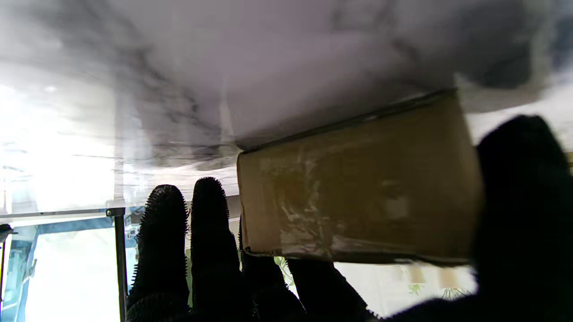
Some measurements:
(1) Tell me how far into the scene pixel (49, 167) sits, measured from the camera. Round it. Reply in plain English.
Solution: Maybe 10 centimetres.
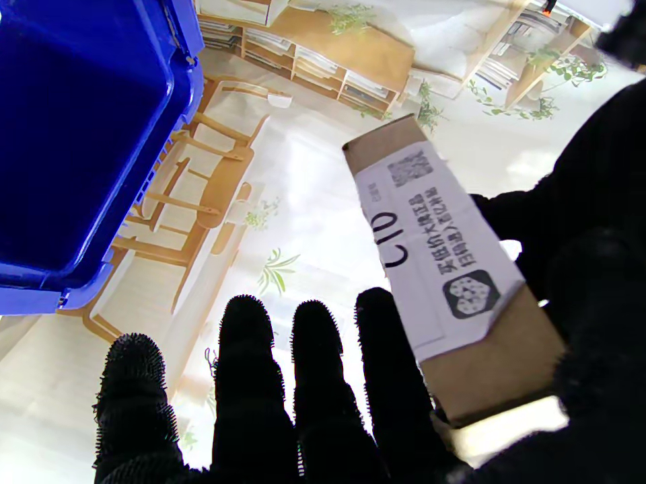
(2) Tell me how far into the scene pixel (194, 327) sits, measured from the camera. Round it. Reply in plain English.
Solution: Maybe 59 centimetres.
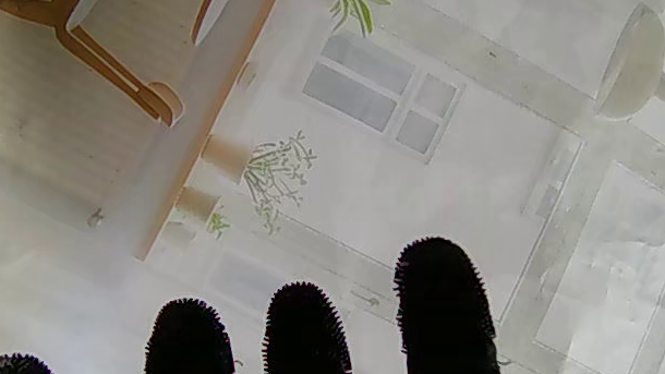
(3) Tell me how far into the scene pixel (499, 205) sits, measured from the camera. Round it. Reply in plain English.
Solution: Maybe 63 centimetres.
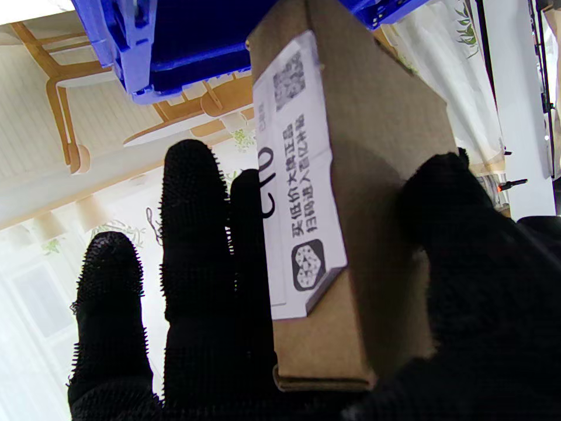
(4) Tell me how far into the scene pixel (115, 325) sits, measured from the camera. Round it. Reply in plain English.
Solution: Maybe 10 centimetres.
